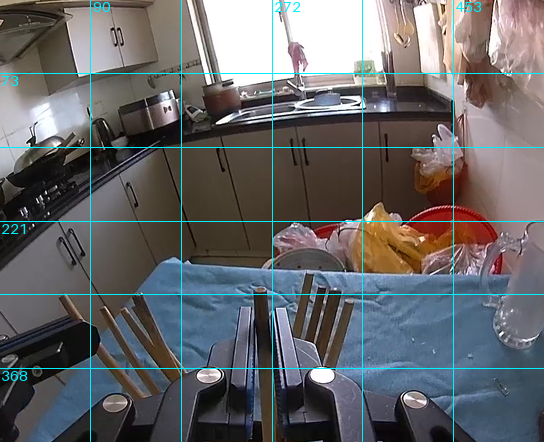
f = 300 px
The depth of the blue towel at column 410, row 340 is 0.34 m.
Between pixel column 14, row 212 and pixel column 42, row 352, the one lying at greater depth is pixel column 14, row 212.
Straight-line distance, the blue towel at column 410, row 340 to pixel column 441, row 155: 0.84 m.
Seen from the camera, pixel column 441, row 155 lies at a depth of 0.94 m.
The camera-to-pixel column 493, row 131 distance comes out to 0.69 m.
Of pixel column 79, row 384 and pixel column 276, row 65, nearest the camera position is pixel column 79, row 384.
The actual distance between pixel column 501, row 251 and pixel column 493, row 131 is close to 0.65 m.
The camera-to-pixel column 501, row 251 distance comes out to 0.28 m.
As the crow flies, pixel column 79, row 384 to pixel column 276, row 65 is 1.92 m.
